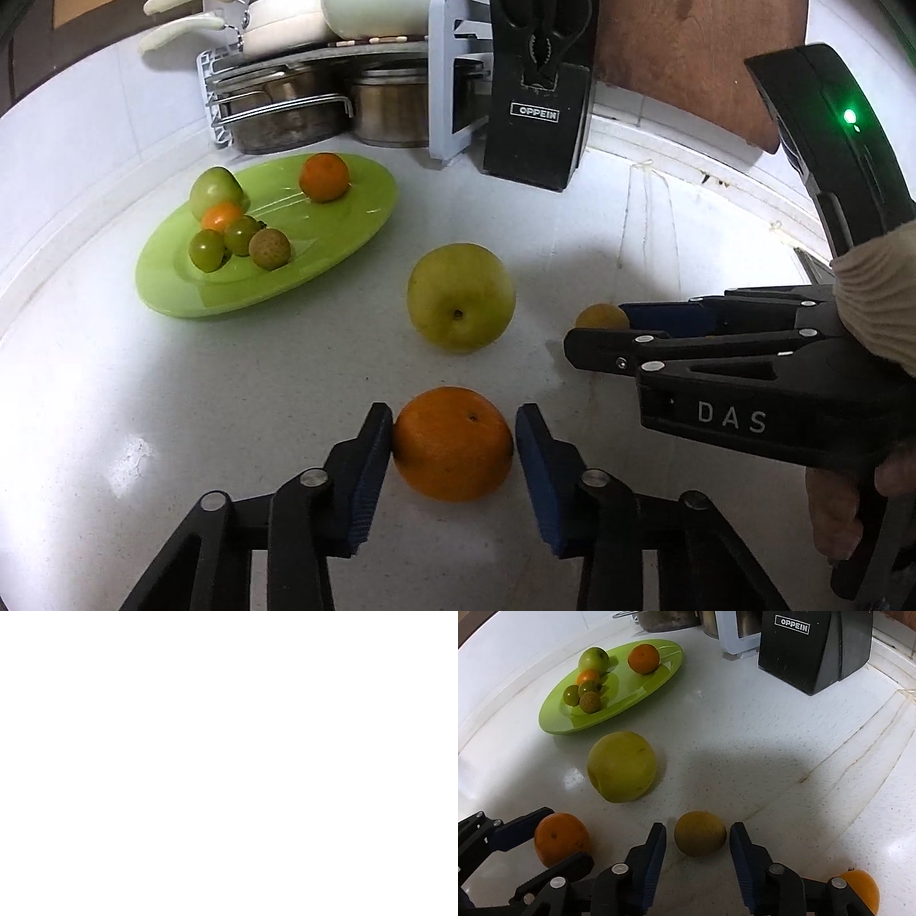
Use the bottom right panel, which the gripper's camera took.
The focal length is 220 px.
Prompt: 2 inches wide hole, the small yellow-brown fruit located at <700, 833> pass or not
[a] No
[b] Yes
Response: [b] Yes

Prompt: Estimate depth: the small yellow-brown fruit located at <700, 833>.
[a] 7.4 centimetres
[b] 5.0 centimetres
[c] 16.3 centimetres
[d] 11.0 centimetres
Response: [d] 11.0 centimetres

